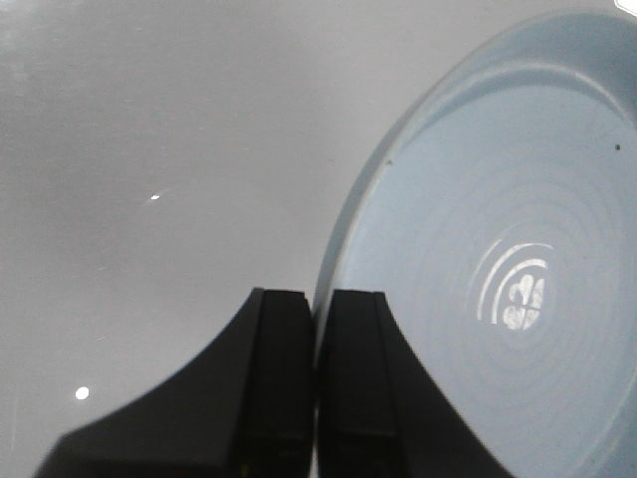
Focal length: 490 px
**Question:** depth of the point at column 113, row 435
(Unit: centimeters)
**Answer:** Its depth is about 6.5 cm.

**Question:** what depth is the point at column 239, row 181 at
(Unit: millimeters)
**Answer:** Roughly 285 mm from the viewpoint.

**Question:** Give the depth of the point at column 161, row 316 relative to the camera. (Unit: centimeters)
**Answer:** 25.9 cm.

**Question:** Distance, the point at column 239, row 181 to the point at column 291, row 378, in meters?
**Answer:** I'd say 0.211 m.

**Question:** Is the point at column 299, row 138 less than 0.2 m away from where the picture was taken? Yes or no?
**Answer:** No.

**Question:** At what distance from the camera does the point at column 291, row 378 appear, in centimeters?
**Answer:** That's 8.5 cm.

